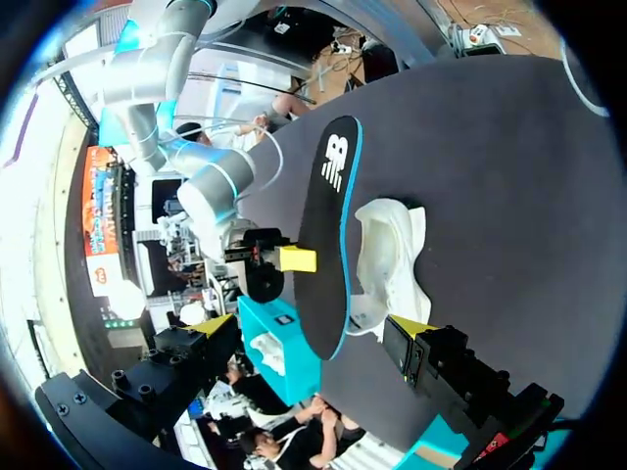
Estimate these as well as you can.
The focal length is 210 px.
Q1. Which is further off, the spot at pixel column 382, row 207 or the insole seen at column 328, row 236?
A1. the spot at pixel column 382, row 207

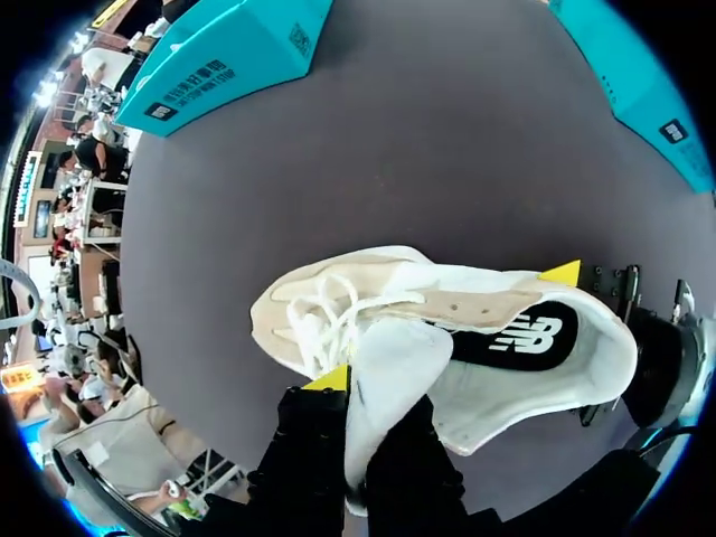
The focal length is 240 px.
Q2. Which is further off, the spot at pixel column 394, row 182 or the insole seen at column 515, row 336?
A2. the spot at pixel column 394, row 182

